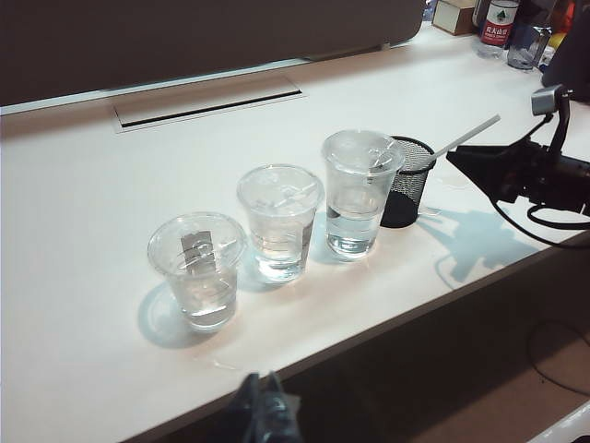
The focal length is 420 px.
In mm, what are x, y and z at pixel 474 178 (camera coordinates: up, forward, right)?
(53, 508, 207)

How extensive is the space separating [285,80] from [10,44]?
0.52 meters

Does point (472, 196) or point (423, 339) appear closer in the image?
point (472, 196)

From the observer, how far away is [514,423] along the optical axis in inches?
43.93

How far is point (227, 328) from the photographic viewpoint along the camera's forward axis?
18.47 inches

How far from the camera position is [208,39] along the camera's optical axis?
88.0 cm

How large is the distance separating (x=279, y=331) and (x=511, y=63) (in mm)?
970

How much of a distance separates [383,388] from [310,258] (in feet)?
2.56

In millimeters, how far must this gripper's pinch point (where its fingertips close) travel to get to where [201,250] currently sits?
353

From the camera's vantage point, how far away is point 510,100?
0.92 m

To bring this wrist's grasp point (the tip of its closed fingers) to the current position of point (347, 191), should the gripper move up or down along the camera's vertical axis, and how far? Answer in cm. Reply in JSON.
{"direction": "up", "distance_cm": 7.3}

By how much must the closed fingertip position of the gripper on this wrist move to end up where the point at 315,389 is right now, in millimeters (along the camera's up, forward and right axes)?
(-426, 1076, 45)

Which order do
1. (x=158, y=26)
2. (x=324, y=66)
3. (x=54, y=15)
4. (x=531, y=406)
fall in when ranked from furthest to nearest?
(x=531, y=406)
(x=324, y=66)
(x=158, y=26)
(x=54, y=15)

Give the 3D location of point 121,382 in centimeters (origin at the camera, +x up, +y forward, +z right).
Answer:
(-15.9, 41.9, -18.1)

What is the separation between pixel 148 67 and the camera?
0.86 metres

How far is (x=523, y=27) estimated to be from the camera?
1021mm

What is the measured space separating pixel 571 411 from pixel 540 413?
0.09 meters

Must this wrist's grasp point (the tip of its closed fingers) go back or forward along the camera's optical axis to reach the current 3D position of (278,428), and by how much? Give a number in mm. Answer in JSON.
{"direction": "back", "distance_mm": 19}

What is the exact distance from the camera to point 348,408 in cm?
113.4

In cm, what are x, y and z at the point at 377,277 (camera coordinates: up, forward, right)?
(-7.0, 53.1, 9.5)

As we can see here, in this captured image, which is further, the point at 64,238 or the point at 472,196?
the point at 472,196

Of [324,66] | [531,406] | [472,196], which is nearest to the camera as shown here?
[472,196]

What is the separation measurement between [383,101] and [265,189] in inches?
21.01

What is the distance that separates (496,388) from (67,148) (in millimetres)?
1214

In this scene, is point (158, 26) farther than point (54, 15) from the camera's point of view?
Yes

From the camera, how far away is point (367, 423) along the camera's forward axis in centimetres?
110.5

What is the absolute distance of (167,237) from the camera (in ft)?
1.39
